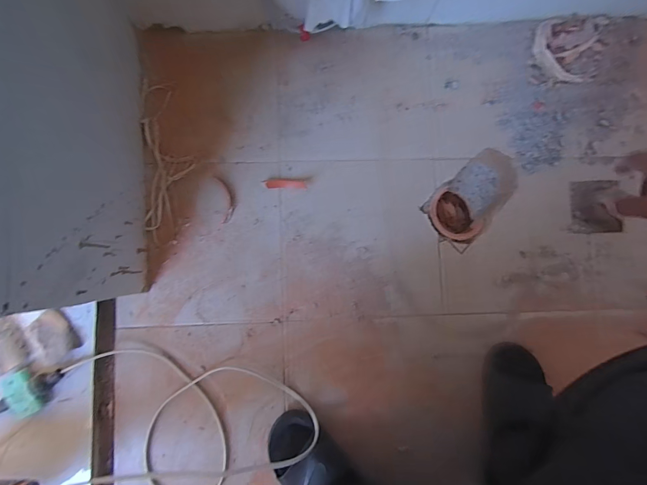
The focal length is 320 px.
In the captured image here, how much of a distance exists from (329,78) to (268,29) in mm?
155

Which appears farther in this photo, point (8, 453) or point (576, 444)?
point (8, 453)

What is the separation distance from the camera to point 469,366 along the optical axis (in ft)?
2.003

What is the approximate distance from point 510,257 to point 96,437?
2.735ft

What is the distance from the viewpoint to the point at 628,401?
340 millimetres

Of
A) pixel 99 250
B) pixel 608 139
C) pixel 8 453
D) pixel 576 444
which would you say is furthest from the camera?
pixel 608 139

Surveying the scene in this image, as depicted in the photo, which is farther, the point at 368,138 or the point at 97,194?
the point at 368,138

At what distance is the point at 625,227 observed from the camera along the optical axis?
66.3 centimetres

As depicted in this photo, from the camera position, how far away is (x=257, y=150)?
0.615 metres

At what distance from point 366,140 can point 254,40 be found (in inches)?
11.64

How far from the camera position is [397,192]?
2.065ft

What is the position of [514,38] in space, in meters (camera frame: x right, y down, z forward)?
(0.397, -0.425, 0.684)

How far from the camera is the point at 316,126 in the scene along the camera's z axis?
2.061 feet

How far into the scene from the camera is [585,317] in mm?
654

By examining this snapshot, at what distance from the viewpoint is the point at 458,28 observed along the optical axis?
67.1cm

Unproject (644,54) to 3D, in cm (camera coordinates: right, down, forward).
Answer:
(67.6, -39.6, 70.3)

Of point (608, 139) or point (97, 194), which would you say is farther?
point (608, 139)

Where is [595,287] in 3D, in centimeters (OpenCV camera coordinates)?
(54.1, 9.0, 66.2)

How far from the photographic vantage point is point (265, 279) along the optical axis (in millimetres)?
595

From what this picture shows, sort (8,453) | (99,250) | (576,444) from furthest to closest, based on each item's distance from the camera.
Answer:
(8,453), (99,250), (576,444)

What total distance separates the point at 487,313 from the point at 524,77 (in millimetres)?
490

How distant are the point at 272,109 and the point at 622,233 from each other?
2.414ft

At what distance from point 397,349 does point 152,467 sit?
48.9 centimetres
